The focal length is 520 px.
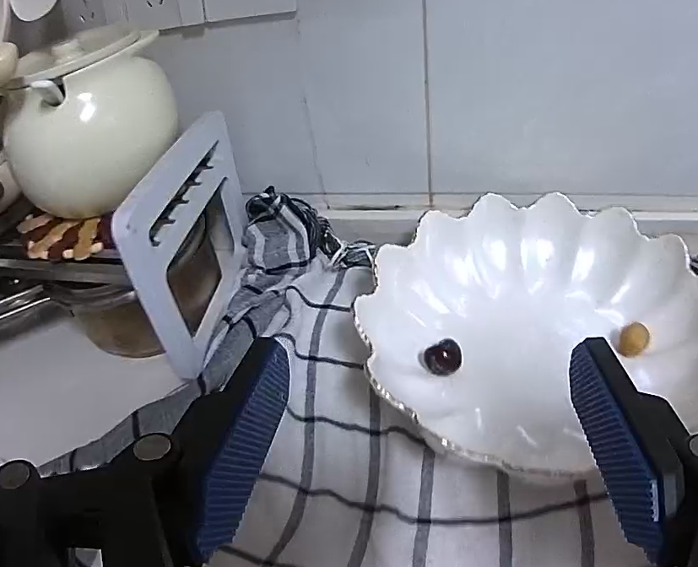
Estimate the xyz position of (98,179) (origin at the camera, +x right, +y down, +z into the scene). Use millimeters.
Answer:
(-191, -71, 353)

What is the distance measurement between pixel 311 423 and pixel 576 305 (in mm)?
244

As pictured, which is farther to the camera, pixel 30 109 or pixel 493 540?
pixel 30 109

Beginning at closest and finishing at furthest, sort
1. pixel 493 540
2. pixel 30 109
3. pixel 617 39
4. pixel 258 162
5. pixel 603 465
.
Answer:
pixel 603 465 → pixel 493 540 → pixel 30 109 → pixel 617 39 → pixel 258 162

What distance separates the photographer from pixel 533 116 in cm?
41.5

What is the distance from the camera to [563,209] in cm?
44.0

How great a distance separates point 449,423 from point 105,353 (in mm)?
324

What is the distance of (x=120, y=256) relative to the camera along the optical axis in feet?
1.153

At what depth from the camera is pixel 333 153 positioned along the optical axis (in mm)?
478

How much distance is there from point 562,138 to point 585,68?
0.070m

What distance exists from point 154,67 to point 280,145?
149 mm

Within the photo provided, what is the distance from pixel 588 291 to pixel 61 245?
44.2 cm

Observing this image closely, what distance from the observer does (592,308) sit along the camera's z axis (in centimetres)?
41.4

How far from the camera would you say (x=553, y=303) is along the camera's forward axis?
42.6 cm

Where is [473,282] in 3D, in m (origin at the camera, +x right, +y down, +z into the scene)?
(0.107, 0.000, 0.439)

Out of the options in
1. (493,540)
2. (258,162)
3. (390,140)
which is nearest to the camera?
(493,540)

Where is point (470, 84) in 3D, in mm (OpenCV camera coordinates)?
(101, -167, 407)

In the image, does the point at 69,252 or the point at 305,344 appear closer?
the point at 69,252

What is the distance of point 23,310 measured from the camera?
0.427 m

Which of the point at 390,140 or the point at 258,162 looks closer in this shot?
the point at 390,140

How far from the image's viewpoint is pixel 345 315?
0.463 meters

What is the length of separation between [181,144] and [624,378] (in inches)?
14.21

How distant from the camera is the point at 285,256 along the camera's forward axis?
472 millimetres
